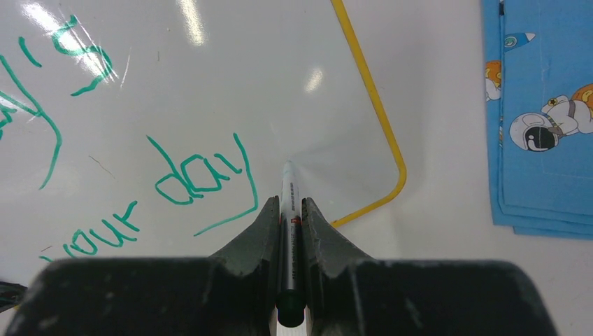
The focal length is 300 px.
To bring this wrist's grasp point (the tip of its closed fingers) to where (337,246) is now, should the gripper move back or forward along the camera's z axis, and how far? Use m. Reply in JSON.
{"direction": "back", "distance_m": 0.063}

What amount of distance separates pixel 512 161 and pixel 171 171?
273 mm

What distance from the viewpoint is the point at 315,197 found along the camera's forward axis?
9.26 inches

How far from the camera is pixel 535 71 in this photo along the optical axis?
0.884 ft

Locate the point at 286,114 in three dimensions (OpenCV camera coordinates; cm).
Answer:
(-0.6, -3.8, 20.8)

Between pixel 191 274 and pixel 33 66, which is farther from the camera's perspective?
pixel 33 66

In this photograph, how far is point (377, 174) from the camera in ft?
0.761

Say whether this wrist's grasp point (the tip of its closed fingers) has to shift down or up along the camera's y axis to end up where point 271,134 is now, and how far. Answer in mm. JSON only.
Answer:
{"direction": "up", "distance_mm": 41}

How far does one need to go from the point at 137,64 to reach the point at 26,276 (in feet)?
0.706

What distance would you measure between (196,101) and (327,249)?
0.154 meters

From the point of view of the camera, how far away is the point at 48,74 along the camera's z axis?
0.188 m

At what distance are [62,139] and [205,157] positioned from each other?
0.321 feet

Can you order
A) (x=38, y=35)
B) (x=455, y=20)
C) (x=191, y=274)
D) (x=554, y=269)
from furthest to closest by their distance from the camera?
(x=455, y=20)
(x=554, y=269)
(x=38, y=35)
(x=191, y=274)

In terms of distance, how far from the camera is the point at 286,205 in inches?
5.58

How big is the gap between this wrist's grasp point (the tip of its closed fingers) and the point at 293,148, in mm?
76

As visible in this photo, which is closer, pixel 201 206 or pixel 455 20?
pixel 201 206

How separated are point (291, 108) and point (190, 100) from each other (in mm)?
67

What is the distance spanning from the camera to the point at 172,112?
203 millimetres

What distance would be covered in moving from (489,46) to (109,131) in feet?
1.142

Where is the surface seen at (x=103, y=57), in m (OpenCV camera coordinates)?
(-0.119, -0.069, 0.186)

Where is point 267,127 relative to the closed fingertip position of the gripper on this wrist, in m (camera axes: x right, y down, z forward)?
(-0.017, -0.046, 0.062)

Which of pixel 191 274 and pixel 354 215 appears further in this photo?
pixel 354 215

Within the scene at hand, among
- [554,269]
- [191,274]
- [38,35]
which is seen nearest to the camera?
[191,274]

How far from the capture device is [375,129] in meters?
0.218

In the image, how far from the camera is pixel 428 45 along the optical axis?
32.7cm

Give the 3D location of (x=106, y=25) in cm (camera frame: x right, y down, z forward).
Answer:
(-11.2, -8.5, 17.8)

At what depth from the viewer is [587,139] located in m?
0.239
